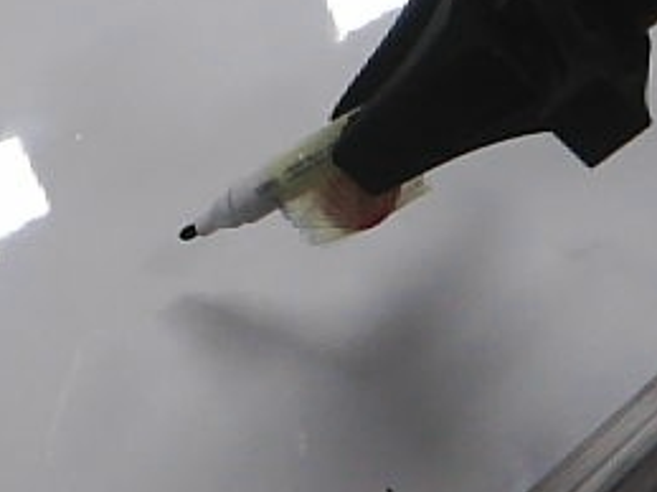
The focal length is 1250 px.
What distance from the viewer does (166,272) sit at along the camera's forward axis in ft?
1.483

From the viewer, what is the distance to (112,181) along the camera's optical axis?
1.522 feet

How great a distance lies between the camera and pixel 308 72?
20.93 inches

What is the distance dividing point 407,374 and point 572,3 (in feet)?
0.586

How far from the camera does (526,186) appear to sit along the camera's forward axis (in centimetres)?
54.5

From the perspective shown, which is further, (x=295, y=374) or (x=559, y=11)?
(x=295, y=374)

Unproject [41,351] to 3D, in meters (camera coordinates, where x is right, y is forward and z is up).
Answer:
(-0.097, 0.416, -0.035)

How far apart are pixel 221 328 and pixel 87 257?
0.054m

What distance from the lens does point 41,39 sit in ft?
1.588

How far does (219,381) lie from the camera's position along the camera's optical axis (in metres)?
0.436

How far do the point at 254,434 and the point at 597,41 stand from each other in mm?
183

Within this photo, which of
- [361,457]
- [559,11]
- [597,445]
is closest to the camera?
[559,11]

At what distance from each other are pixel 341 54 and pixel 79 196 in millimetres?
146

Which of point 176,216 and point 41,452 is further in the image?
point 176,216

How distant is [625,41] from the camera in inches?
13.29

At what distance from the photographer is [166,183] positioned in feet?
1.552

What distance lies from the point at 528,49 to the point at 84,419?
0.605ft

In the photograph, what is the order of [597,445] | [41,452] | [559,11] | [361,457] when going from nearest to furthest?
1. [559,11]
2. [41,452]
3. [361,457]
4. [597,445]

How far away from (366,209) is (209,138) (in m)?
0.107

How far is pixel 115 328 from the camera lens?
432mm

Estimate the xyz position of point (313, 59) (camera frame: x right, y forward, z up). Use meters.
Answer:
(-0.007, 0.536, 0.079)

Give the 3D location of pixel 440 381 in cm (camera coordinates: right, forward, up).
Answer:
(4.2, 47.3, -5.1)

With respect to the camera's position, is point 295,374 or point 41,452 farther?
point 295,374
